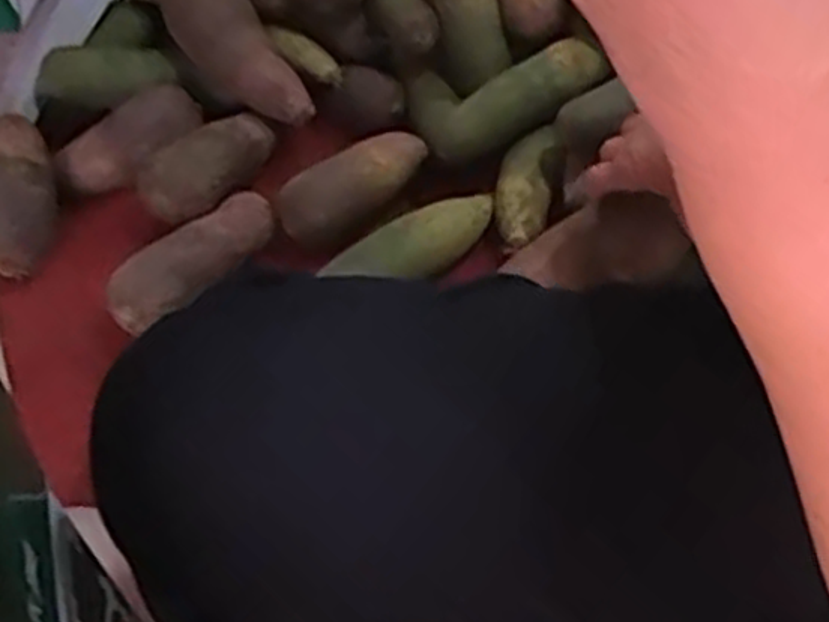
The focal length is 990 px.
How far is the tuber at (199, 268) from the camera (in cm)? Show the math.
Opposite edges: (110, 314), (270, 207)
Physical size ≈ 15.9 cm
Apparent size = √((270 − 110)² + (314 − 207)²) = 192 px
Distance = focal length × physical size / apparent size = 990 × 15.9 / 192 = 82.0 cm
